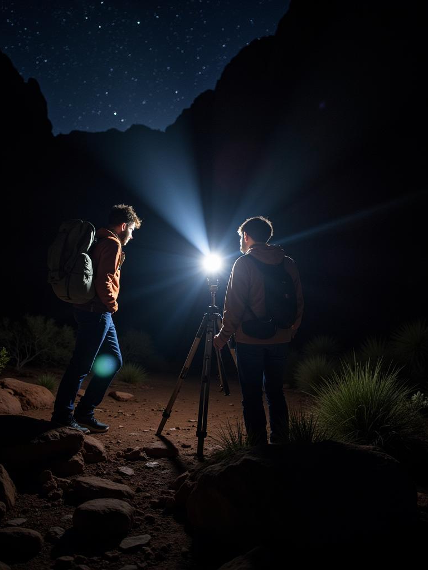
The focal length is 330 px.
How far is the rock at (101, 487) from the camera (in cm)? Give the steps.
Edge pixels: (70, 491), (131, 489)
Actual size ≈ 38.1 cm
Apparent size = sqrt((131 - 70)^2 + (491 - 489)^2) = 61 px
Distance from the camera = focal length * actual size / apparent size = 330 * 38.1 / 61 = 206.1 cm
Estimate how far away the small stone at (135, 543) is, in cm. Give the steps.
Edge pixels: (118, 546), (151, 538)
Actual size ≈ 17.0 cm
Apparent size = sqrt((151 - 118)^2 + (546 - 538)^2) = 34 px
Distance from the camera = focal length * actual size / apparent size = 330 * 17.0 / 34 = 165.0 cm
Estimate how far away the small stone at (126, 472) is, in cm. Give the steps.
Edge pixels: (117, 469), (134, 473)
Actual size ≈ 14.0 cm
Apparent size = sqrt((134 - 117)^2 + (473 - 469)^2) = 17 px
Distance from the camera = focal length * actual size / apparent size = 330 * 14.0 / 17 = 271.8 cm
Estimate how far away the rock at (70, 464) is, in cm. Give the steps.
Edge pixels: (53, 474), (84, 459)
Actual size ≈ 24.6 cm
Apparent size = sqrt((84 - 53)^2 + (474 - 459)^2) = 34 px
Distance from the camera = focal length * actual size / apparent size = 330 * 24.6 / 34 = 238.8 cm
